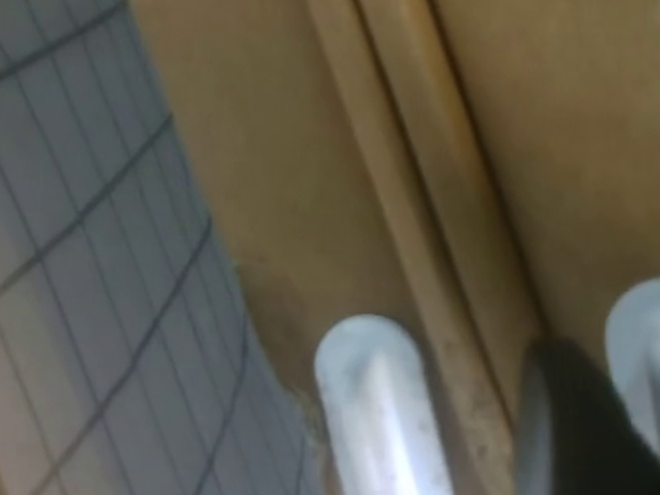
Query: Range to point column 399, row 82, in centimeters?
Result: approx. 11.8 cm
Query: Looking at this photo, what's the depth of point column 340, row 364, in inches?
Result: approx. 5.4 in
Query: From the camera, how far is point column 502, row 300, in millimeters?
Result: approx. 123 mm
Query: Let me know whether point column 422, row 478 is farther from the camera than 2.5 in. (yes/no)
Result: yes
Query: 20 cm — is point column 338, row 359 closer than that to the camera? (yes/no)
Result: yes
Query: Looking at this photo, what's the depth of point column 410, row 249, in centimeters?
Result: approx. 12.5 cm
